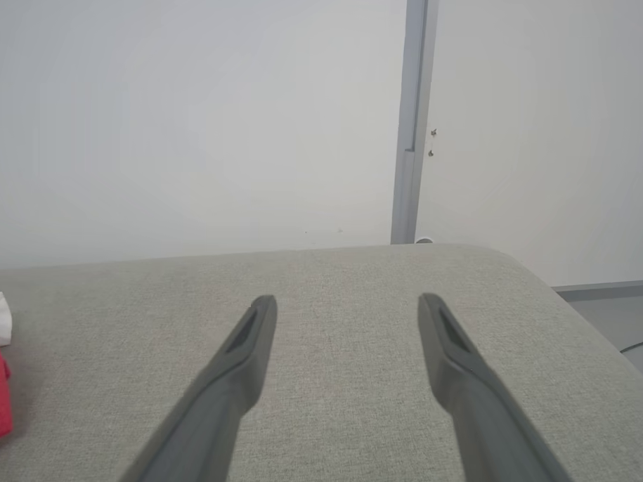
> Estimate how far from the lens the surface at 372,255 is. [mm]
approximately 470 mm
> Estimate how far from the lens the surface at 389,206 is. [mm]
approximately 660 mm
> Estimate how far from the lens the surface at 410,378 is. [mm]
approximately 277 mm
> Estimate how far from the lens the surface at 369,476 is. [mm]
approximately 216 mm
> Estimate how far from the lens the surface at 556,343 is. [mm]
approximately 310 mm
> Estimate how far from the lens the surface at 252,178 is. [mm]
approximately 607 mm
